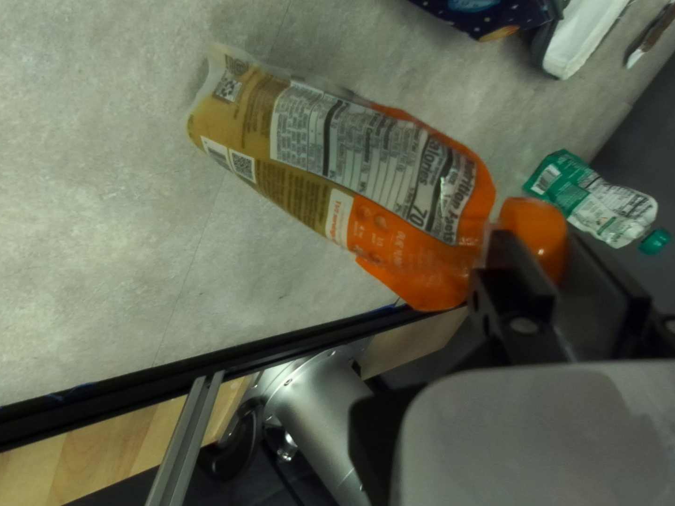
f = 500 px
A string stretched from the surface at (494,371) to the orange pouch at (362,189) would measure 10.1 cm.
From the lens, the surface at (283,155) is about 18.9 cm away.
As far as I can tell, the orange pouch at (362,189) is 17.4 cm from the camera.
Between the surface at (51,283) and the surface at (511,387), the more distant from the lens is the surface at (51,283).
The vector from the surface at (543,375) to the surface at (51,283) has a length of 26.1 cm.
Between the surface at (494,371) and the surface at (140,369), the one more in the foreground is the surface at (494,371).
The 3D distance between the surface at (511,387) and the surface at (283,155) comes to 13.2 cm.
The surface at (543,375) has a depth from the camera of 8.2 cm.
